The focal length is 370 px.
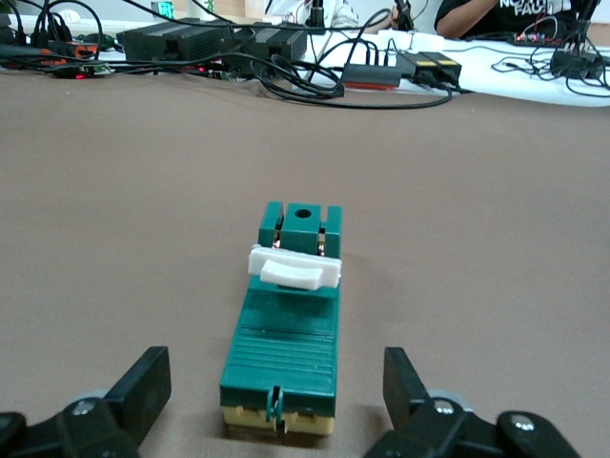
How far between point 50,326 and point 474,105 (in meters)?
0.553

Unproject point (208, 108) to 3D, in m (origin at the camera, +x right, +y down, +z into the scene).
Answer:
(-0.130, -0.163, 0.482)

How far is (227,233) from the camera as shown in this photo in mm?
259

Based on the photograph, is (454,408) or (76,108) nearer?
(454,408)

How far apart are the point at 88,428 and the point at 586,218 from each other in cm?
34.4

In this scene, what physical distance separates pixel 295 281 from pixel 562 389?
134mm

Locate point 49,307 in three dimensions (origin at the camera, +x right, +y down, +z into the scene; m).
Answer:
(-0.141, 0.041, 0.199)

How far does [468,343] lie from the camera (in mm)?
188

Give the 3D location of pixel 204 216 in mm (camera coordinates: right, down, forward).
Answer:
(-77, -13, 277)

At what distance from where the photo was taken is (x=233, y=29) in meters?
0.685

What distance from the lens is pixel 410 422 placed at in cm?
10.0

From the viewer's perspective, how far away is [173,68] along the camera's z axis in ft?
2.041

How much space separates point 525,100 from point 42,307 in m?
0.645

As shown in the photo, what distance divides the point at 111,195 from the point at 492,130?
16.66 inches

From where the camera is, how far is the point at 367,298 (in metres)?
0.212

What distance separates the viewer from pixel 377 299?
21.2cm

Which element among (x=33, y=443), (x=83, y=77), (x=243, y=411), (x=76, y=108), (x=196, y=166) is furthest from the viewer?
(x=83, y=77)

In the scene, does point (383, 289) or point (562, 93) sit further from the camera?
point (562, 93)

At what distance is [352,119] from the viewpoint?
0.463 metres

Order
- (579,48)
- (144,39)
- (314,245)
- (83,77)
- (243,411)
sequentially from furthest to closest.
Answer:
(579,48) → (144,39) → (83,77) → (314,245) → (243,411)

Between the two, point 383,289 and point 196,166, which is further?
point 196,166

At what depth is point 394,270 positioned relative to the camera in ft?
0.763

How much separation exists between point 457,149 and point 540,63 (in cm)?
58.9
